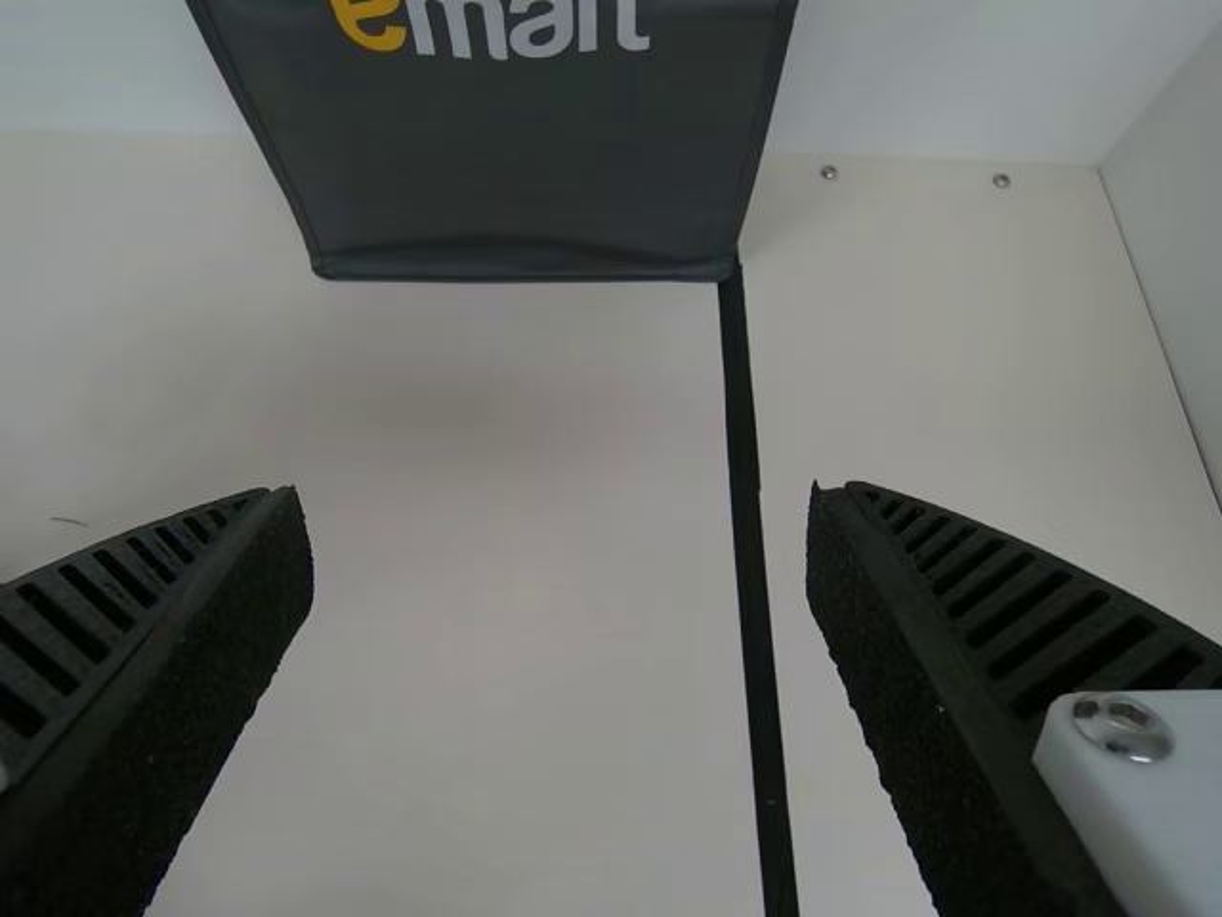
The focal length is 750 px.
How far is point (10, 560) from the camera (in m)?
0.433
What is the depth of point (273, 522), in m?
0.104
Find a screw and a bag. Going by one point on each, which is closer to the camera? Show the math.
Screw: pixel (1117, 725), depth ≈ 6.1 cm
Bag: pixel (443, 138), depth ≈ 41.2 cm
Depths: 6.1 < 41.2
Closer to the camera: screw
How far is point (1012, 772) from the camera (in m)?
0.064
